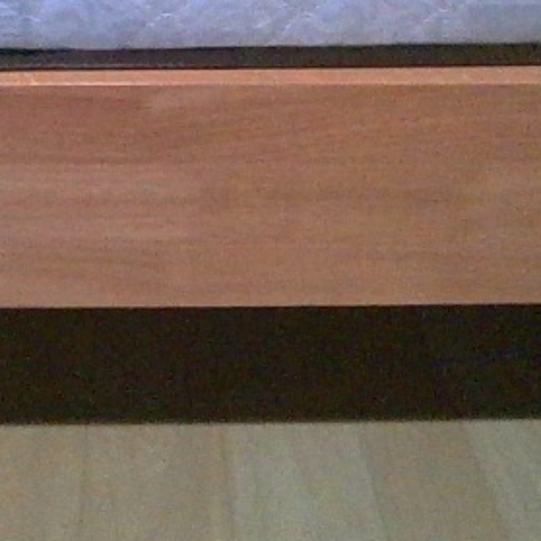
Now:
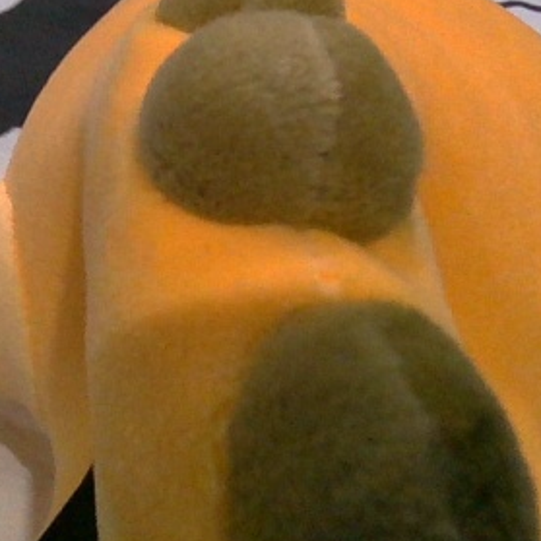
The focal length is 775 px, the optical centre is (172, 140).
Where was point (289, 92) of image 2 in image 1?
out of view
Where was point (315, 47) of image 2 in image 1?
out of view
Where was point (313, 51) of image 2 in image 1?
out of view
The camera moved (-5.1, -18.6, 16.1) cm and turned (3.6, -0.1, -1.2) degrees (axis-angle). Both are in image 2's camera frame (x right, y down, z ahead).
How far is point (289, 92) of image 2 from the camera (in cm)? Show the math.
Same point in image 1: out of view, so can't triangulate
Estimated depth ≈ 6.1 cm
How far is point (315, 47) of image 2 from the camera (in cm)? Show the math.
Same point in image 1: out of view, so can't triangulate
Estimated depth ≈ 6.4 cm
